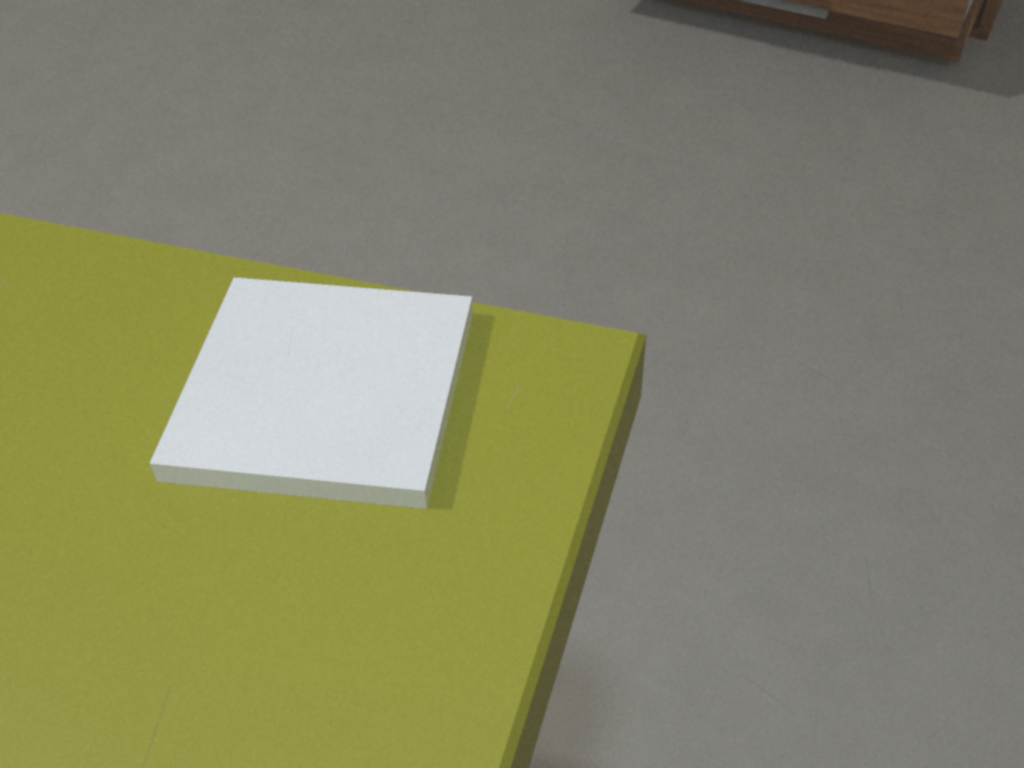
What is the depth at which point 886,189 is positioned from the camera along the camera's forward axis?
1391 millimetres

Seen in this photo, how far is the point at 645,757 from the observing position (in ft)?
2.999

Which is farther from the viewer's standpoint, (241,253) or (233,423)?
(241,253)

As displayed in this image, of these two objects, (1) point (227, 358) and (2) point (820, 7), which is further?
(2) point (820, 7)

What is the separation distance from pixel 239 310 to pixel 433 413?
69 mm

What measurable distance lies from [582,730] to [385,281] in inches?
22.41

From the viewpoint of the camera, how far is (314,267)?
1.318 meters

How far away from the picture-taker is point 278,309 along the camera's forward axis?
32.9 cm

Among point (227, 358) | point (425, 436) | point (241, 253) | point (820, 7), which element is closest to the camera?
point (425, 436)

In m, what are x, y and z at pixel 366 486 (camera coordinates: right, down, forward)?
(-0.035, 0.025, 0.286)

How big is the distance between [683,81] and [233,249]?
63.5 centimetres

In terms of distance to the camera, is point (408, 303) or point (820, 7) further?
point (820, 7)

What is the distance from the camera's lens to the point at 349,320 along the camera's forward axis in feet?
1.066

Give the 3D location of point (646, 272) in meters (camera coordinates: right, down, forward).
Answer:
(0.148, -0.123, 1.300)

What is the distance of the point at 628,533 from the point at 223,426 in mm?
791

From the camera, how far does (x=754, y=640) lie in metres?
0.982

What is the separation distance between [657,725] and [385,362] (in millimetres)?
693

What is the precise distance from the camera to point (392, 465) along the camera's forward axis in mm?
289

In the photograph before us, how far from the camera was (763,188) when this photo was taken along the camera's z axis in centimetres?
139.7

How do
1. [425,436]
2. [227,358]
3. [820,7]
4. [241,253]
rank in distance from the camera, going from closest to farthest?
[425,436], [227,358], [241,253], [820,7]

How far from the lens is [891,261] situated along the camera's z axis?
130.3cm

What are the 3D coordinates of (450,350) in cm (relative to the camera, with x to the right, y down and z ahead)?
(-1.6, -0.9, 31.6)

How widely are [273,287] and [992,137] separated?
1331 millimetres
